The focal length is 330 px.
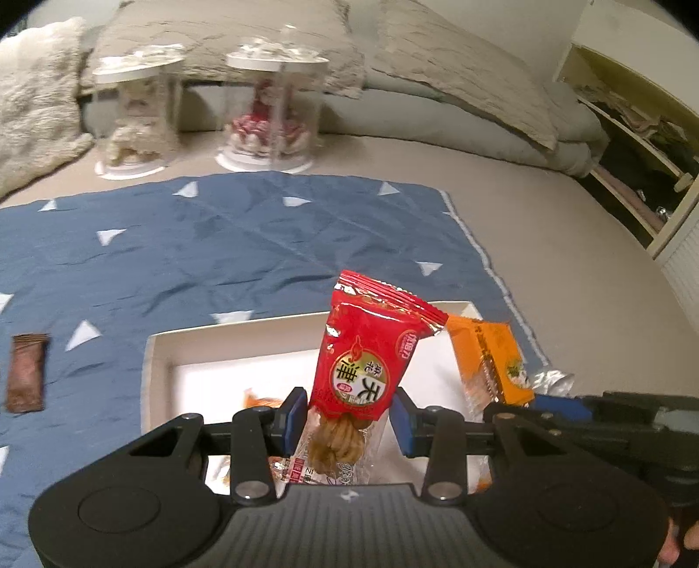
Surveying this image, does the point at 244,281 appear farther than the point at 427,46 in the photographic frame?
No

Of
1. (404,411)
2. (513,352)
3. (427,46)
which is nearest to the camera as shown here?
(404,411)

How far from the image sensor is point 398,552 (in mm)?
44

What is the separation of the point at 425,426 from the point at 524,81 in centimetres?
123.2

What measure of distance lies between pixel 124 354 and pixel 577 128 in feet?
4.857

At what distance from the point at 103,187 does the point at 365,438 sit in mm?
620

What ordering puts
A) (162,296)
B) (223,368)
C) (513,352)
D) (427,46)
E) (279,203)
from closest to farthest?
(513,352) → (223,368) → (162,296) → (279,203) → (427,46)

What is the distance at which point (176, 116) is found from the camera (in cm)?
47.4

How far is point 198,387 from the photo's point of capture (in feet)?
0.889

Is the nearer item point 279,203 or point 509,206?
point 279,203

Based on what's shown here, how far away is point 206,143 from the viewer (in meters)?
0.589

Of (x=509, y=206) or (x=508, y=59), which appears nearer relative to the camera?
(x=509, y=206)

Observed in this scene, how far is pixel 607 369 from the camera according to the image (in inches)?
16.93

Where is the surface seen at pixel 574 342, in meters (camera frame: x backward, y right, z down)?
(-0.446, 0.372, 0.038)

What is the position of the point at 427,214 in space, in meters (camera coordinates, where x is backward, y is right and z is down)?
(-0.524, 0.133, -0.178)

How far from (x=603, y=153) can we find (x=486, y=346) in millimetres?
1509

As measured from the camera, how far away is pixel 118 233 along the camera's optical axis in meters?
0.353

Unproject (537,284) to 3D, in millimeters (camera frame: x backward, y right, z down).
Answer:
(-513, 338, -62)

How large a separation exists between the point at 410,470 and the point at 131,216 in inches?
18.62

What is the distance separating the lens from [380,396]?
0.136 m

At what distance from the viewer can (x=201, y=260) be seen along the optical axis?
355 millimetres

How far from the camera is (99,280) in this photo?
0.307m

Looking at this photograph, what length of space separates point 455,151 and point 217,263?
79.8cm
